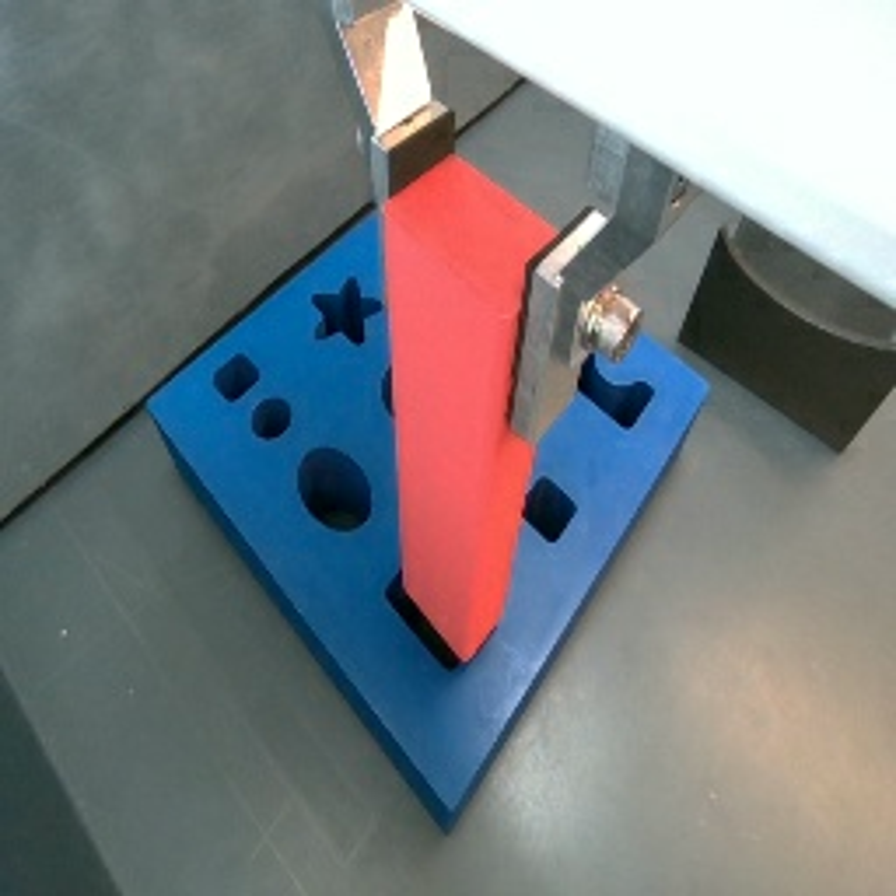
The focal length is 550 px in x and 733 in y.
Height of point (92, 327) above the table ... 4.2 cm
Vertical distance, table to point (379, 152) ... 21.4 cm
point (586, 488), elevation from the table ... 4.9 cm
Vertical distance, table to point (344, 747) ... 0.0 cm
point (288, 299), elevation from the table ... 5.1 cm
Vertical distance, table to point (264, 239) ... 2.4 cm
